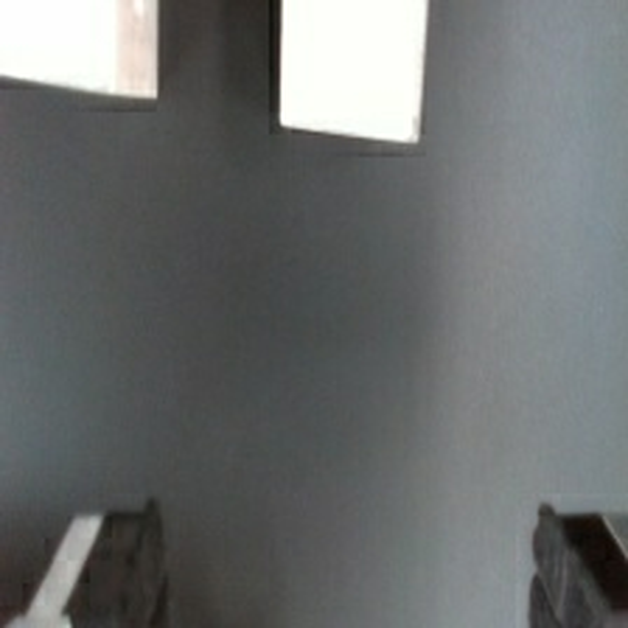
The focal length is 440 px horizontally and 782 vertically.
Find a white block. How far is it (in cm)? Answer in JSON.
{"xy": [349, 65], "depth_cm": 9.3}
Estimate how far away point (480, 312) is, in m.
0.137
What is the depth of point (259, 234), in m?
0.130
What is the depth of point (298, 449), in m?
0.140
